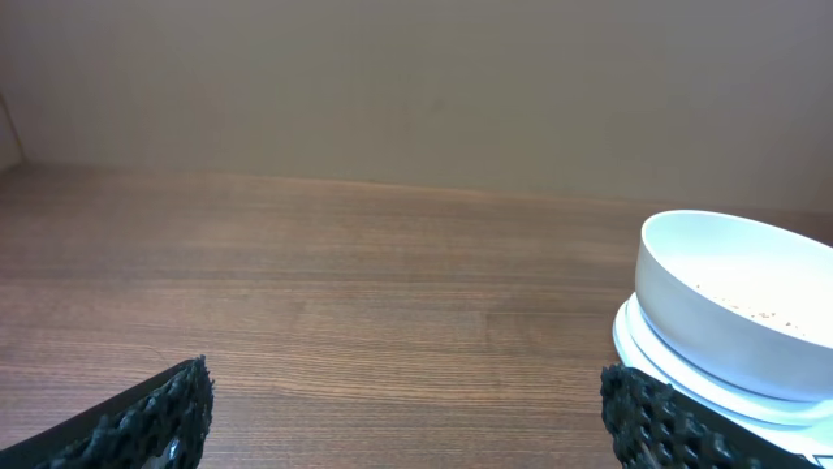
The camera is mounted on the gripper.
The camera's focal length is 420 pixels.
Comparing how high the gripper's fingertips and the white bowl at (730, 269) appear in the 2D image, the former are lower.
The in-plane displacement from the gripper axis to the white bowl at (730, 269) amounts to 27 cm right and 11 cm down.
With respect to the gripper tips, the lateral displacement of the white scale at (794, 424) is 24 cm right.
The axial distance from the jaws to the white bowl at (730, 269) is 24 cm.
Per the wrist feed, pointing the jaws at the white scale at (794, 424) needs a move down.
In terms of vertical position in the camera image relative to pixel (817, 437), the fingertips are further up.
